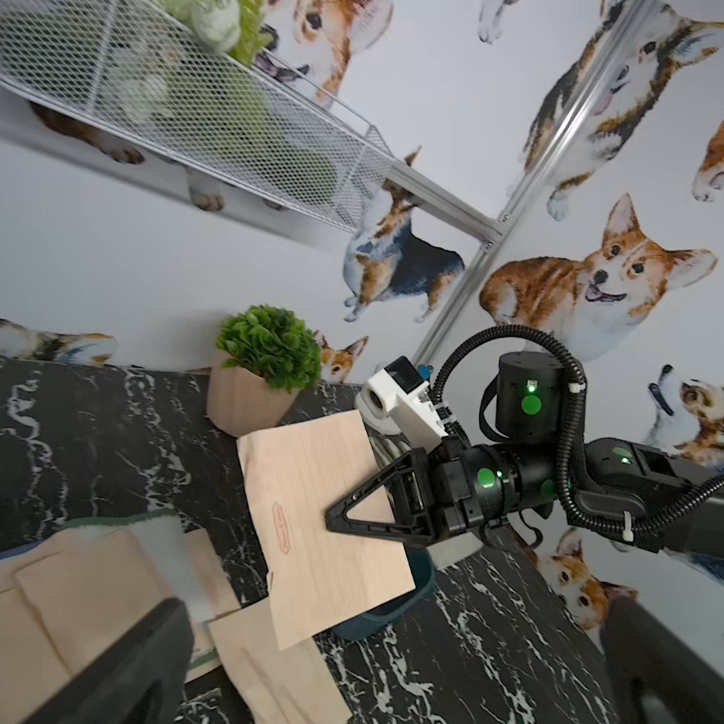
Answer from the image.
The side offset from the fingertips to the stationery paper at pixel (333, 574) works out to 48 millimeters to the left.
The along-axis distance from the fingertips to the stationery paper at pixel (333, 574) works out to 155 millimeters.
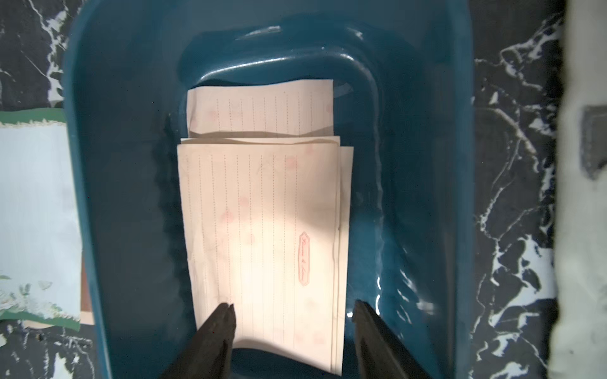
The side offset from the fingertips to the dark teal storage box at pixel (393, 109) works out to 54 millimeters to the right.
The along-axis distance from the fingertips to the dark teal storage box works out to 63 millimeters.
